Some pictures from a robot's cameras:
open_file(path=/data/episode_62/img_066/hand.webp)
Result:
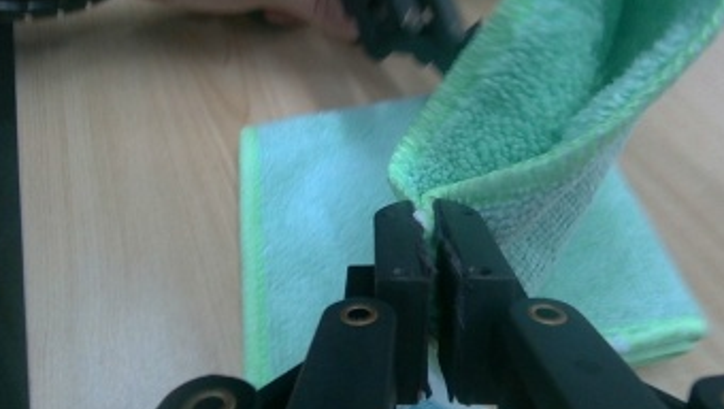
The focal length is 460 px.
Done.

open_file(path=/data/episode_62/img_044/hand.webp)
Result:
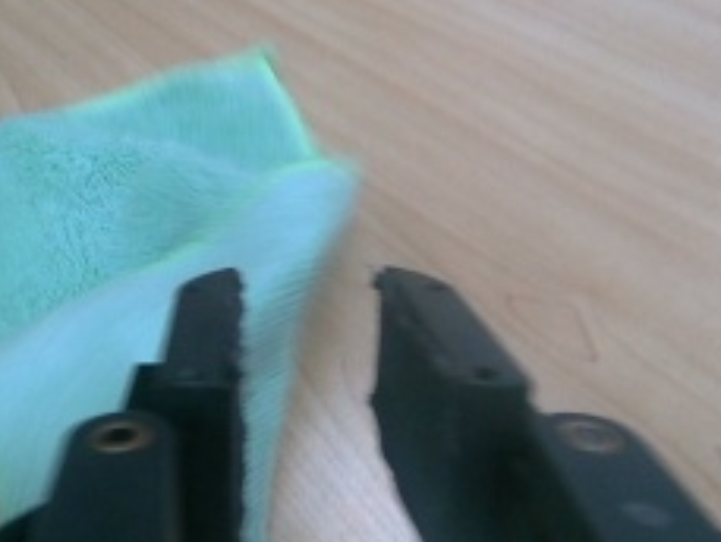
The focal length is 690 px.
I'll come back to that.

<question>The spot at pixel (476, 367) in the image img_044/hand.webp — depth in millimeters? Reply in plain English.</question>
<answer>The estimated depth of the spot at pixel (476, 367) in the image img_044/hand.webp from the camera is 83 mm.</answer>
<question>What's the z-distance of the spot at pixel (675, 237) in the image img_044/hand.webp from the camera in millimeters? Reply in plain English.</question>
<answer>As far as I can tell, the spot at pixel (675, 237) in the image img_044/hand.webp is 239 mm from the camera.</answer>
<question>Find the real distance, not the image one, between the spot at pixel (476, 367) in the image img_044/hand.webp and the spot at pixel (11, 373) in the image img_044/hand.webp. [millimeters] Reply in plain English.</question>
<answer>Straight-line distance, the spot at pixel (476, 367) in the image img_044/hand.webp to the spot at pixel (11, 373) in the image img_044/hand.webp: 145 mm.</answer>
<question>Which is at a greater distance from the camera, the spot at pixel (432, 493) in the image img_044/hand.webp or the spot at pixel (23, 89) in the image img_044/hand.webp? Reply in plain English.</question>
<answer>Of the spot at pixel (432, 493) in the image img_044/hand.webp and the spot at pixel (23, 89) in the image img_044/hand.webp, the camera is farther from the spot at pixel (23, 89) in the image img_044/hand.webp.</answer>
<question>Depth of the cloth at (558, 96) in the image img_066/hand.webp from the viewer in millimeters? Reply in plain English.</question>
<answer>Looking through the camera, the cloth at (558, 96) in the image img_066/hand.webp is about 139 mm away.</answer>
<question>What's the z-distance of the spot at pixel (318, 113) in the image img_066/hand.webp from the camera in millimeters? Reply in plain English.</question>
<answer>The depth of the spot at pixel (318, 113) in the image img_066/hand.webp is 210 mm.</answer>
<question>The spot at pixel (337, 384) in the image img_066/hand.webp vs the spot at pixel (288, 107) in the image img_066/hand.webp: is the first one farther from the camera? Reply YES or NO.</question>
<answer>NO.</answer>
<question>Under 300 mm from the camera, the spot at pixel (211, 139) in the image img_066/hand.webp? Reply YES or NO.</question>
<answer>YES.</answer>
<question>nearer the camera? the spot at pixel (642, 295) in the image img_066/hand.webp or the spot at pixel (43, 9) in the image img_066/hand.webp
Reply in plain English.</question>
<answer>Out of the spot at pixel (642, 295) in the image img_066/hand.webp and the spot at pixel (43, 9) in the image img_066/hand.webp, closest to the camera is the spot at pixel (642, 295) in the image img_066/hand.webp.</answer>
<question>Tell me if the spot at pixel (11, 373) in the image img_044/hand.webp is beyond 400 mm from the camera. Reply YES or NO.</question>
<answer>NO.</answer>
